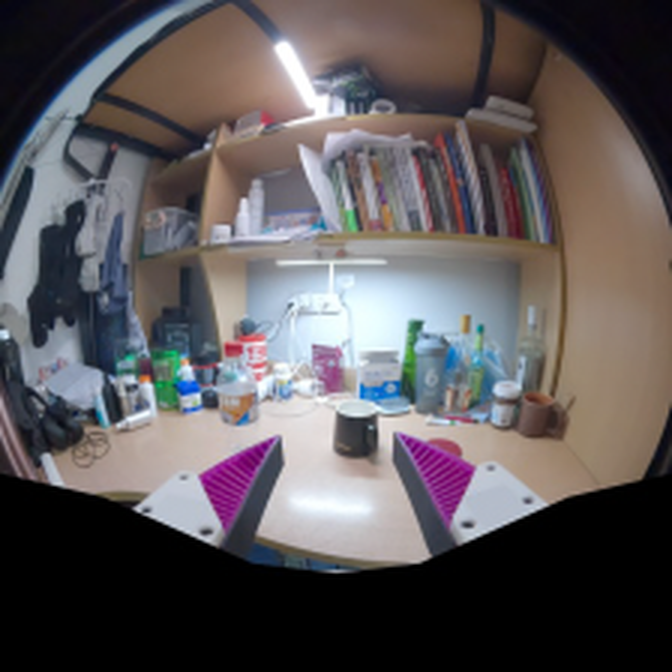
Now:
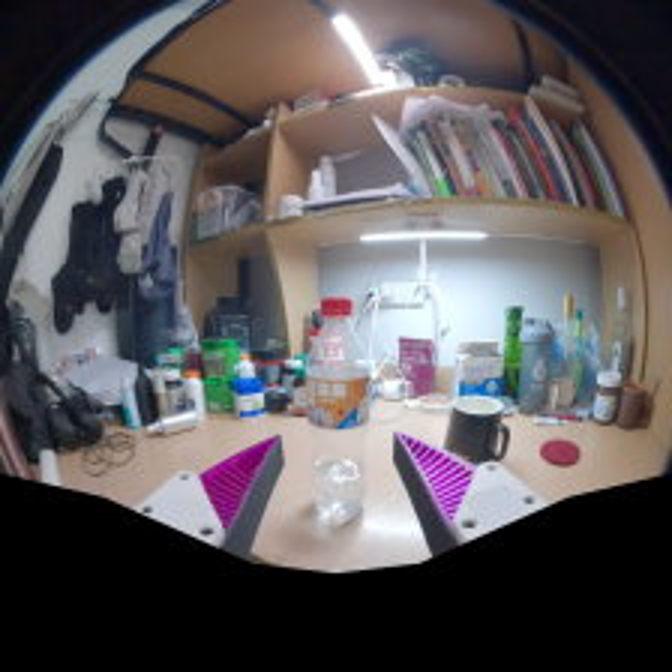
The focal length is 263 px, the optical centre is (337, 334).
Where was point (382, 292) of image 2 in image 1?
[301, 302]
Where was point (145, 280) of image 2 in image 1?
[102, 298]
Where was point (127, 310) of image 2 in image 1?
[88, 322]
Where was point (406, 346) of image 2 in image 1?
[318, 351]
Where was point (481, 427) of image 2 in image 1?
[357, 427]
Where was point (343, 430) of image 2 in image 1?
[241, 427]
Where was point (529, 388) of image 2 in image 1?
[422, 392]
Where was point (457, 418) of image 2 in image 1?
[338, 419]
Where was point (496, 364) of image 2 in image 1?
[394, 370]
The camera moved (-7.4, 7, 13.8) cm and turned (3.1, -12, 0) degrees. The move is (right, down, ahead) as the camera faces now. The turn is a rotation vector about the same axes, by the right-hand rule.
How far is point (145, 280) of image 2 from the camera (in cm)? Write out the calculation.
Same point in image 1: (102, 298)
Lens distortion: too large to triangulate
Depth by eye ≈ 57.0 cm
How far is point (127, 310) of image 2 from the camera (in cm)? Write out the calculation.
Same point in image 1: (88, 322)
Lens distortion: too large to triangulate
Depth by eye ≈ 62.4 cm
